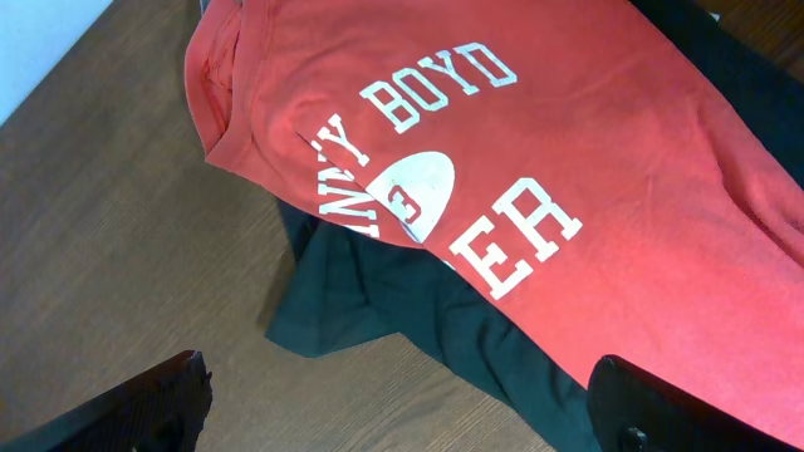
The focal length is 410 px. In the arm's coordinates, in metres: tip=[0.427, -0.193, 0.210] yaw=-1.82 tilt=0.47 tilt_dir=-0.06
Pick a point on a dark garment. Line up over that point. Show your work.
Dark garment: at (374, 289)
Going straight down, the gripper lands at: (426, 280)
Gap right in the image ≈ -0.039 m
Gap up in the image ≈ -0.007 m
Image right, in the arm's axes = (cos(yaw), sin(yaw)) = (cos(-1.82), sin(-1.82)) = (-0.247, -0.969)
Image up, in the arm's axes = (-sin(yaw), cos(yaw)) = (0.969, -0.247)
Move = gap right * image right + gap up * image up = -0.039 * (-0.247, -0.969) + (-0.007) * (0.969, -0.247) = (0.003, 0.040) m
Target = tip + move = (0.427, -0.193) + (0.003, 0.040) = (0.430, -0.153) m
Length of the move = sqrt(0.003^2 + 0.040^2) = 0.040 m
Lined up before the move (within 0.02 m)? 0.040 >= 0.02, so no
